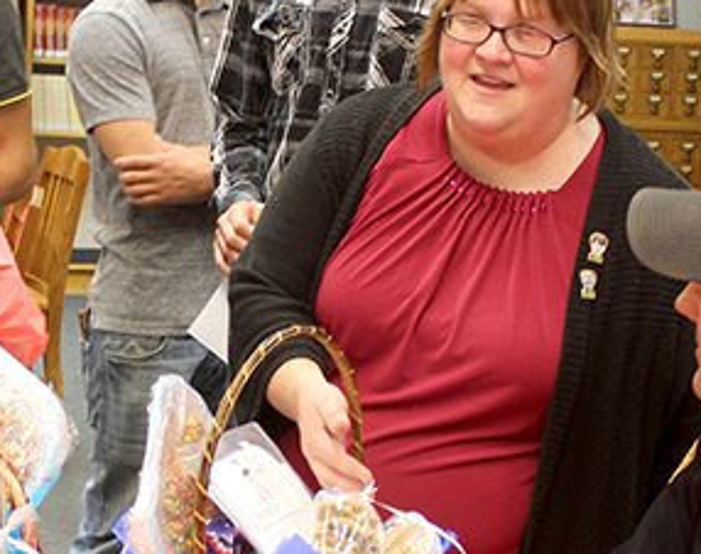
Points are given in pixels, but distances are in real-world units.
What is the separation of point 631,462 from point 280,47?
118 centimetres

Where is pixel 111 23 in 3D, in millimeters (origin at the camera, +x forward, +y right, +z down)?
(2876, -482, -511)

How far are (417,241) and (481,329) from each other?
6.1 inches

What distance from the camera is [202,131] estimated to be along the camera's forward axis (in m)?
2.98

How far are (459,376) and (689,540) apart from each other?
0.39 meters

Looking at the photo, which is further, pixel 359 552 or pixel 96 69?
pixel 96 69

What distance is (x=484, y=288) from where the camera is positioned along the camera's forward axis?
1.83m

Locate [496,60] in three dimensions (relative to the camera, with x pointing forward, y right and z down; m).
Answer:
(1.83, 0.18, -0.27)

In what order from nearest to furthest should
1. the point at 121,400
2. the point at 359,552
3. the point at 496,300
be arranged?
the point at 359,552, the point at 496,300, the point at 121,400

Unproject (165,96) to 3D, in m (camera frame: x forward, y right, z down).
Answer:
(2.97, -0.38, -0.37)

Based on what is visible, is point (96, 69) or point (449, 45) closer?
point (449, 45)

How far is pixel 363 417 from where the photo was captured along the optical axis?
1.85 metres

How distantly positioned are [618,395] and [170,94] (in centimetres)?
145

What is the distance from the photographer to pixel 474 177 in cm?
190

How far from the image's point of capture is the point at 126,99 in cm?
286

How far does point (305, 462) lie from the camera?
6.10ft

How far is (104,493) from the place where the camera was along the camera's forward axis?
2860 mm

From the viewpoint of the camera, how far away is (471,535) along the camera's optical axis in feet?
5.87

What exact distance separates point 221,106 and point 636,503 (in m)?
1.30

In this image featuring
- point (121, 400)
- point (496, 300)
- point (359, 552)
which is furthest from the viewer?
point (121, 400)

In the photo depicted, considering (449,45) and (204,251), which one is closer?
(449,45)

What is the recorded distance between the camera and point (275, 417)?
1904mm

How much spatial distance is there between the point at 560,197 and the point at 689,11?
23.1ft
